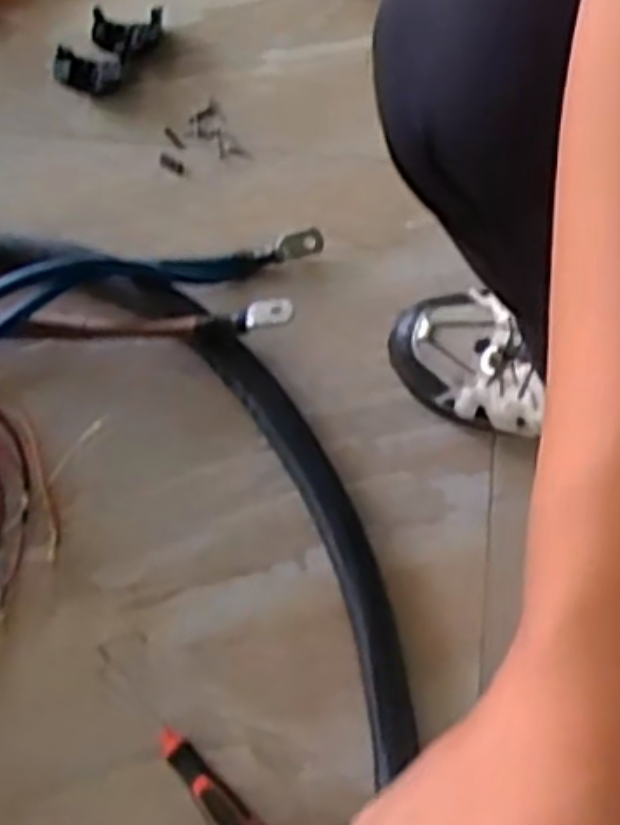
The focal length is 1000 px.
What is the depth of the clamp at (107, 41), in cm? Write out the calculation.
Opposite edges: (159, 6), (77, 93)
Real size ≈ 10.4 cm
Apparent size = sqrt((159 - 77)^2 + (93 - 6)^2) = 120 px
Depth = focal length * real size / apparent size = 1000 * 10.4 / 120 = 86.7 cm
